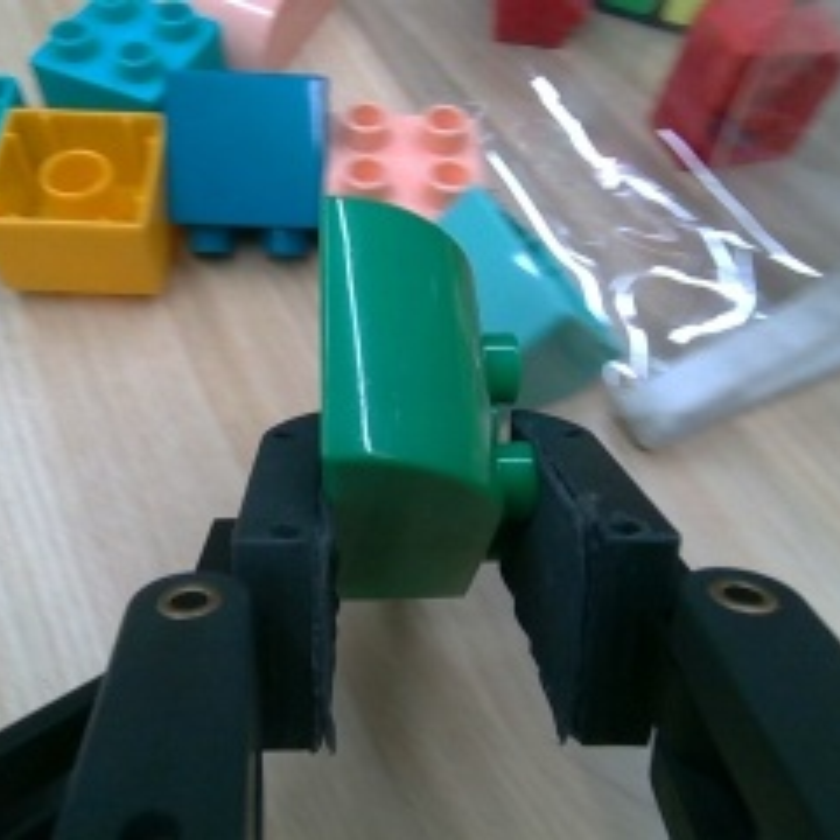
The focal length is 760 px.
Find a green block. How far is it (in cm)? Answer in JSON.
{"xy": [411, 404], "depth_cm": 7.3}
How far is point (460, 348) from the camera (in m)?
0.08
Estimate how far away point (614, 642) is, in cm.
7.2
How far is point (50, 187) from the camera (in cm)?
14.4
